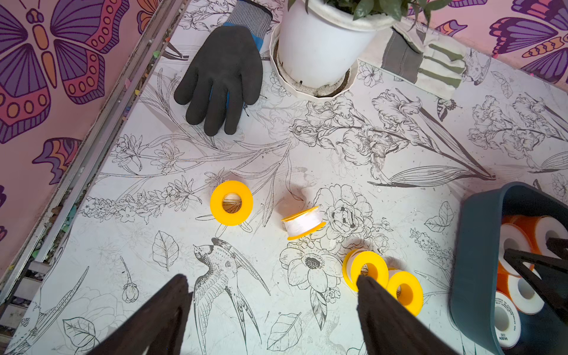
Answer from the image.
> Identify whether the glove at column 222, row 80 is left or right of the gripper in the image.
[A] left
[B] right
[A] left
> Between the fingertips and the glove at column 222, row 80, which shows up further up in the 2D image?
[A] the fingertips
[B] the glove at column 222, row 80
[B] the glove at column 222, row 80
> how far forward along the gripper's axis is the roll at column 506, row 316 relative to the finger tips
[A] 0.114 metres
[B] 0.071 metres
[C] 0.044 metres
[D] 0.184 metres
[A] 0.114 metres
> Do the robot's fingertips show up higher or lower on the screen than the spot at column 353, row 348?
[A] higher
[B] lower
[A] higher
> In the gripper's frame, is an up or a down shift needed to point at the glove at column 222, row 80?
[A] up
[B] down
[A] up
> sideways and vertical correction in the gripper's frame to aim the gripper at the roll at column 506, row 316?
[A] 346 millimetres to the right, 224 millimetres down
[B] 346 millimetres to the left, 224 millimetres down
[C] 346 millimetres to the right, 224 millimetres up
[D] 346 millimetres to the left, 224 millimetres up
[A] 346 millimetres to the right, 224 millimetres down
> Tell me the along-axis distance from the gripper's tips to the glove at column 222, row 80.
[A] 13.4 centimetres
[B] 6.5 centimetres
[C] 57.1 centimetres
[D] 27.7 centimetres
[D] 27.7 centimetres
